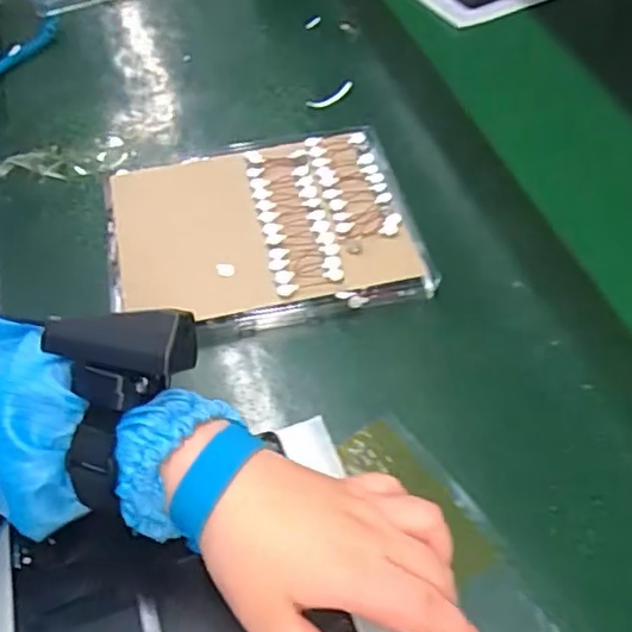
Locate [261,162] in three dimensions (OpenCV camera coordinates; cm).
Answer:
(-4.3, -12.0, 54.4)

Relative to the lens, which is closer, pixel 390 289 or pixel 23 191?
pixel 390 289

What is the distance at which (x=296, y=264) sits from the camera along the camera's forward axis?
0.479 meters

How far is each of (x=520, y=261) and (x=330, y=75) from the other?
0.263m

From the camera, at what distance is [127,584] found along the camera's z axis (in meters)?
0.360

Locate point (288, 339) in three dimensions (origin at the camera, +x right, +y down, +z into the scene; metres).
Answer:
(-0.019, 0.016, 0.465)

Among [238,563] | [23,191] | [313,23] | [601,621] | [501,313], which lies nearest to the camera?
[238,563]

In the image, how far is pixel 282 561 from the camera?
30.8cm

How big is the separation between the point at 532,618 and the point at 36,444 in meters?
0.258

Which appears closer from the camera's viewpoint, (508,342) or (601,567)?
(601,567)

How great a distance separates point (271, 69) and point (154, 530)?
44.6 centimetres

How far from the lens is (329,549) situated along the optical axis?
0.309m

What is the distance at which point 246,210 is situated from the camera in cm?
51.7

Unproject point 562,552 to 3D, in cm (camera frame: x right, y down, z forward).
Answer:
(12.8, 12.3, 38.0)

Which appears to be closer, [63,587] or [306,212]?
[63,587]

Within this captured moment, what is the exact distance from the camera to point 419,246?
510 millimetres

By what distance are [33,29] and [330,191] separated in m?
0.396

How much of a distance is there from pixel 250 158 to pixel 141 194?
0.296 feet

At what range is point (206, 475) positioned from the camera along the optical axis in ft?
1.049

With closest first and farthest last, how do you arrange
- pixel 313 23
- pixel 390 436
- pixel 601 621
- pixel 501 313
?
pixel 601 621, pixel 390 436, pixel 501 313, pixel 313 23

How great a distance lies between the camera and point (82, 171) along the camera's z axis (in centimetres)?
56.1

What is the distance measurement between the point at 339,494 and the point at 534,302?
211mm

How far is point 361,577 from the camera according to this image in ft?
1.004
